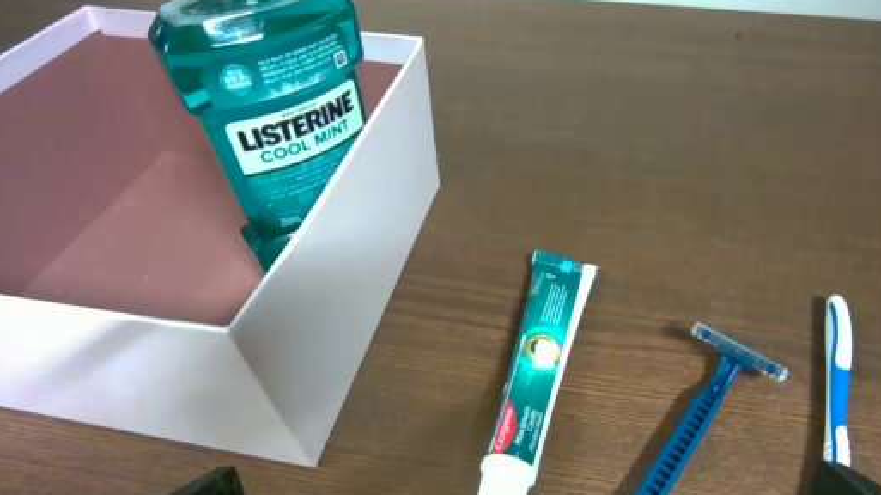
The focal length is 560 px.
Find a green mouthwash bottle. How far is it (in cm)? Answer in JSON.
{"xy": [256, 45], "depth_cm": 20.5}
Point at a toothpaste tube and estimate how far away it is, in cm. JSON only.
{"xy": [562, 279], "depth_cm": 28.2}
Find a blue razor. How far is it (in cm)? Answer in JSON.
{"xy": [742, 358], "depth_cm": 25.2}
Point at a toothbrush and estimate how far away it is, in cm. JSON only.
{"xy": [837, 330], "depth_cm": 26.3}
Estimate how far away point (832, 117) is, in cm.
41.1
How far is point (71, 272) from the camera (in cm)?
29.8
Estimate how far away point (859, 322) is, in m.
0.281
